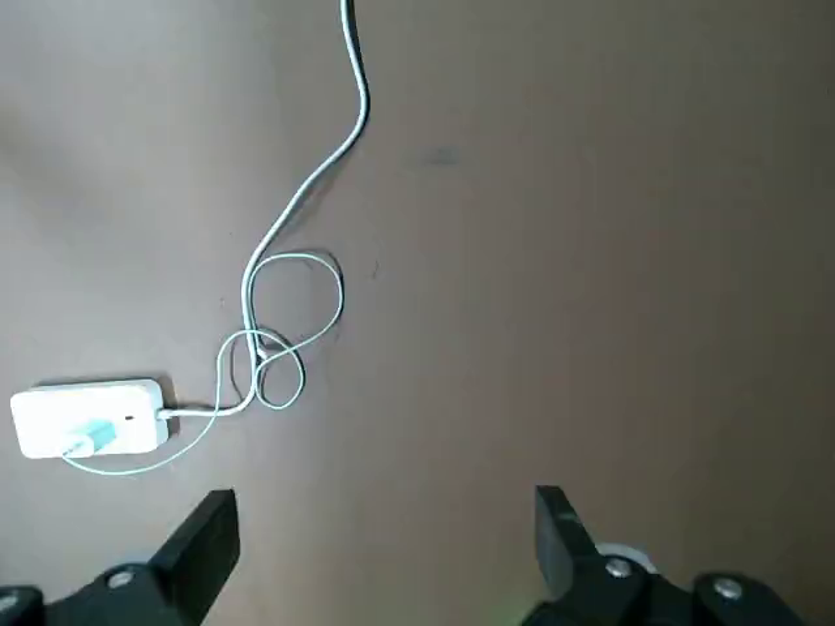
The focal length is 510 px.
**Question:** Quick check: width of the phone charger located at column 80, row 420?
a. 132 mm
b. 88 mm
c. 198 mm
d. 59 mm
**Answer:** b.

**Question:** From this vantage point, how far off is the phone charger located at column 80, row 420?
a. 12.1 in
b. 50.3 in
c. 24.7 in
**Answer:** c.

